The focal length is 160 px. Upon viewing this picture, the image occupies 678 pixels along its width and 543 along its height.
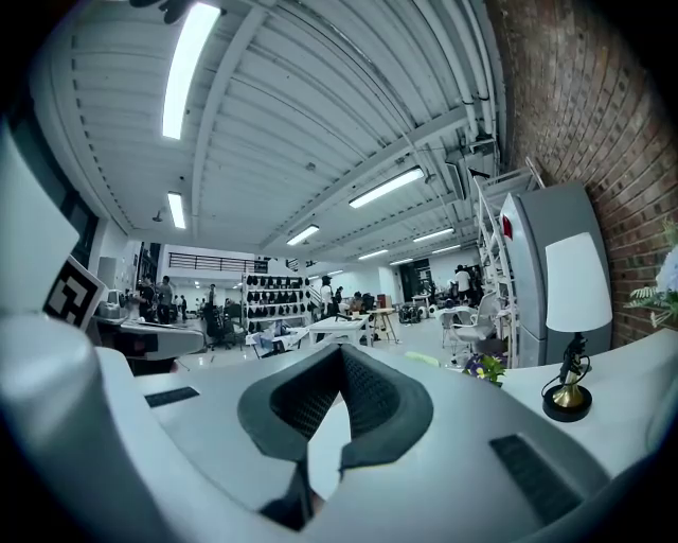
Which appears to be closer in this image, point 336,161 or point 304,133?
point 304,133

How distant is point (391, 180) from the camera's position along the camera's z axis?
197.5 centimetres

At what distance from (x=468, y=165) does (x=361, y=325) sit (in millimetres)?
2500

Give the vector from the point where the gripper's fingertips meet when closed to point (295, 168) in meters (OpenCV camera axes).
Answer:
(-0.661, -1.490, 1.948)

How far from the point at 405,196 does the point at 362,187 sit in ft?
3.235

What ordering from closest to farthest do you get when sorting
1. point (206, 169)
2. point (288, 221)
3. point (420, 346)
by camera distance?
point (206, 169), point (420, 346), point (288, 221)

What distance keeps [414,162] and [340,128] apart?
1236mm

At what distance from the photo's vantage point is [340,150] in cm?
183.4

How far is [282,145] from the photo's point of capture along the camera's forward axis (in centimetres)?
164.5

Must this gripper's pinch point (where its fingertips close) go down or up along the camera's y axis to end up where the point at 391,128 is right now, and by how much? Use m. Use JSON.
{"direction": "up", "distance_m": 1.711}

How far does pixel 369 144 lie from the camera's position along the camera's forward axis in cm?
176.6

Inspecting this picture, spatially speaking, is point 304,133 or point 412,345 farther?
point 412,345

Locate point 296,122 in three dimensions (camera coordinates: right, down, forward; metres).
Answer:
(-0.494, -1.583, 1.365)

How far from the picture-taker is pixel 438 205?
3.026m

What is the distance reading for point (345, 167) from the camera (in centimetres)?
215.3

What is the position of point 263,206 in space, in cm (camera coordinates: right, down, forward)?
(-152.9, -120.7, 285.8)

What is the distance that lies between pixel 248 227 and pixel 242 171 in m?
1.910

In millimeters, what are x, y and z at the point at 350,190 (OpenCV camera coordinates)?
(152, -1374, 2686)

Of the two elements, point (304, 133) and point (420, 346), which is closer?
point (304, 133)

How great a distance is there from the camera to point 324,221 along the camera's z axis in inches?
147.20

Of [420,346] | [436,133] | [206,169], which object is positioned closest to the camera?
[436,133]

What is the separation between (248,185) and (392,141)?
222.9cm

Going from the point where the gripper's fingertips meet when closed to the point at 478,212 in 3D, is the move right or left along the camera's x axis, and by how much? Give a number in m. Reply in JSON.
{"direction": "right", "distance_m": 2.040}

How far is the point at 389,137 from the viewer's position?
164.7 centimetres

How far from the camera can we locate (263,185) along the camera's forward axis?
229.0 centimetres

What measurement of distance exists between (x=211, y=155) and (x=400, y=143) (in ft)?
7.955

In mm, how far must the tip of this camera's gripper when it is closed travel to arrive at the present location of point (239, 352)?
4016
